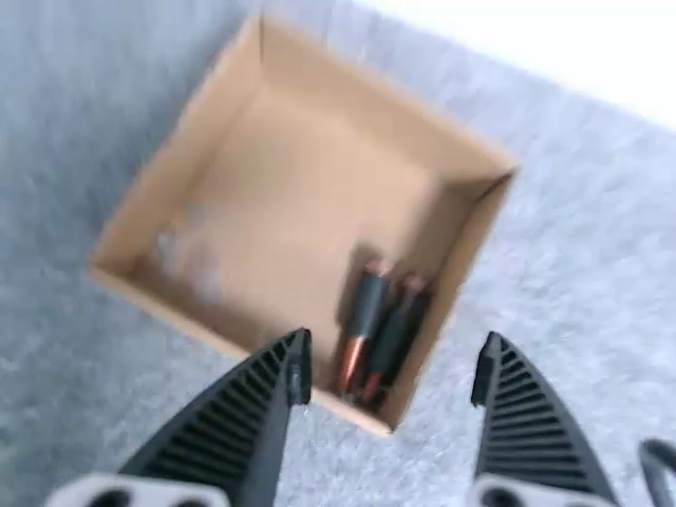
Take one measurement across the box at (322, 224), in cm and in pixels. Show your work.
Real span ≈ 15.8 cm
Edge pixels: (167, 139), (456, 299)
Apparent span = sqrt((456 - 167)^2 + (299 - 139)^2) = 330 px
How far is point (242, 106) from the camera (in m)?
0.28
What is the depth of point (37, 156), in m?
0.26
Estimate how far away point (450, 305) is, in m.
0.23
